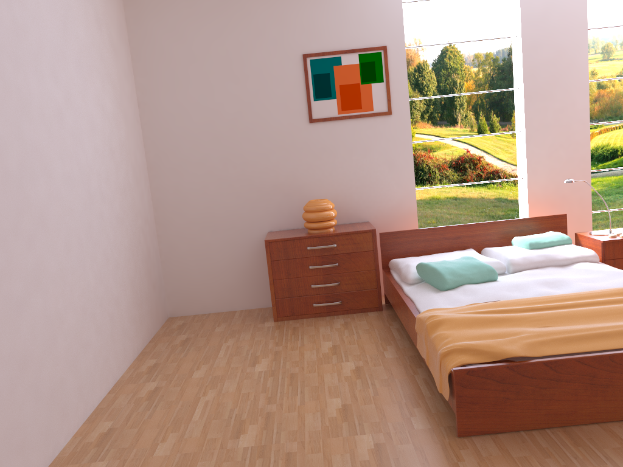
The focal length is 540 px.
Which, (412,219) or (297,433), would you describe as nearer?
(297,433)

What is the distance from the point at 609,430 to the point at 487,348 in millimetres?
560

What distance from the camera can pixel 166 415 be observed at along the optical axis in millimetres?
2689

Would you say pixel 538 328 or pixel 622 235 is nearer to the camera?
pixel 538 328

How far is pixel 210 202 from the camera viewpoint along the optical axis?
4.28 metres

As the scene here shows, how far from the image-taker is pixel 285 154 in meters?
4.23

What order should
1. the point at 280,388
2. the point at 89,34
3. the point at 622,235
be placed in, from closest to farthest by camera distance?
the point at 280,388
the point at 89,34
the point at 622,235

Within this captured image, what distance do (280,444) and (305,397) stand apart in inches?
17.4

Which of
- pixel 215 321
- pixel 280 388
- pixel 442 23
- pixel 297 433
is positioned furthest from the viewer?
pixel 442 23

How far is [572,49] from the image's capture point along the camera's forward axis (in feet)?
13.6

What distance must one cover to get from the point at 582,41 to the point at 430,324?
9.38ft

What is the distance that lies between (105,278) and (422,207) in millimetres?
4160

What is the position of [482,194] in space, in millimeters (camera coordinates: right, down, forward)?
(2019, -457, 6384)

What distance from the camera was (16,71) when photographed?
239 centimetres

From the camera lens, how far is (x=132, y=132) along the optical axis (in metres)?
3.96

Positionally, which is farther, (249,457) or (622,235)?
(622,235)

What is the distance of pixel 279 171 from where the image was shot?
425cm

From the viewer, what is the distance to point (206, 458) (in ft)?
7.40

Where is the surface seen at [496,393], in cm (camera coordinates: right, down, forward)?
(75, 65, 219)

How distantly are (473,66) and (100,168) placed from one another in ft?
14.9

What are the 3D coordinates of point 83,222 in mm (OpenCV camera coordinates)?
(-1241, -58, 2932)

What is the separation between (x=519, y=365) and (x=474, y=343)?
20cm

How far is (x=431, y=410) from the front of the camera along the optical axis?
97.0 inches
